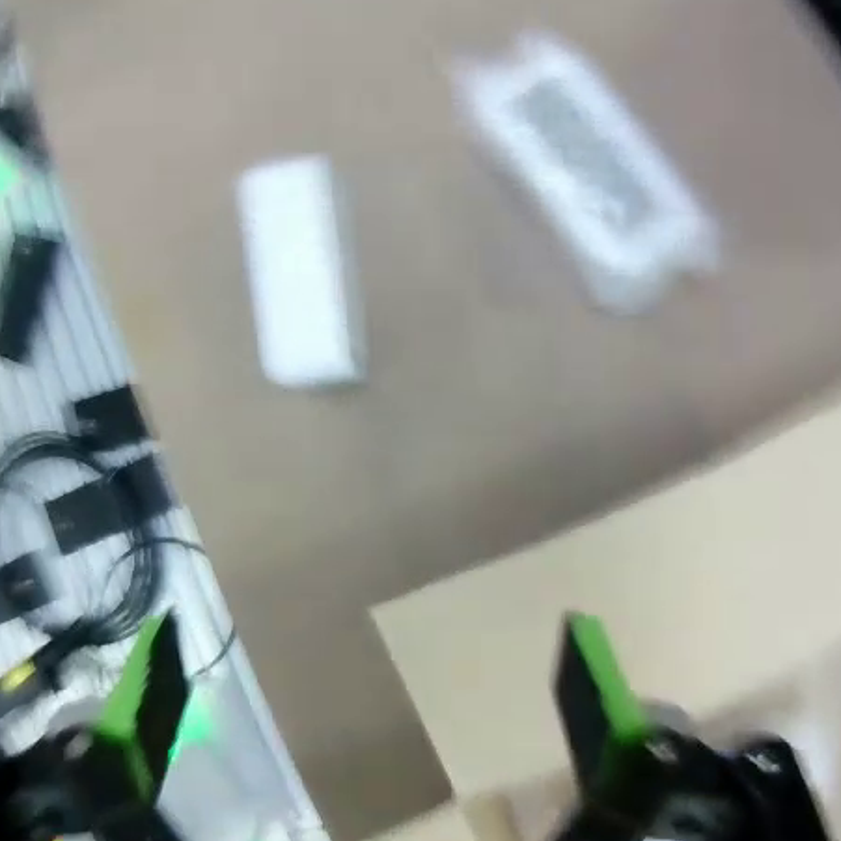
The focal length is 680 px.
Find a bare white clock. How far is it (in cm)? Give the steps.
Position in the image: (297, 267)
Endpoints: (283, 158), (318, 387)
Apparent size = √((318 - 283)² + (387 - 158)²) = 232 px
Physical size ≈ 14.1 cm
Distance = focal length · physical size / apparent size = 680 · 14.1 / 232 = 41.3 cm
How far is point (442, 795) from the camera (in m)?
0.438
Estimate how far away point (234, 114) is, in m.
0.462
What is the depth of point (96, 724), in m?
0.096
